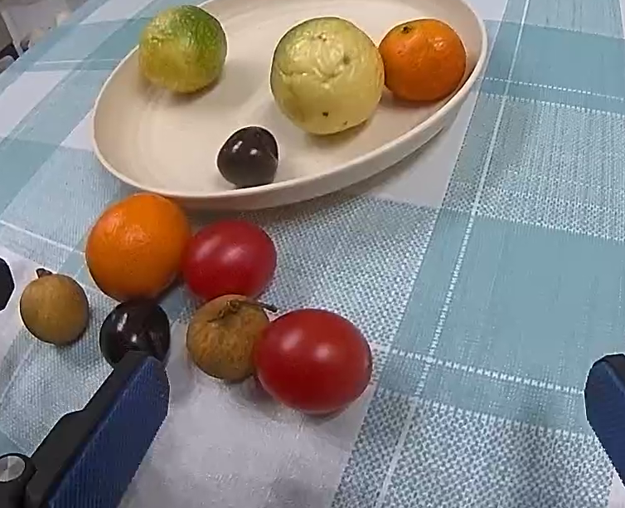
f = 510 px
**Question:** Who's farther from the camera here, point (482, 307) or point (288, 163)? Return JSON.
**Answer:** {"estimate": "point (288, 163)"}

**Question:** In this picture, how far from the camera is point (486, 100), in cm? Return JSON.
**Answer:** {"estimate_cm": 23.9}

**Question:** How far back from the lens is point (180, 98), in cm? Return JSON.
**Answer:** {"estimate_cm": 28.6}

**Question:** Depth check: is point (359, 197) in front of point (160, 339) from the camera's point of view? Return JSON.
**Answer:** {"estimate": false}

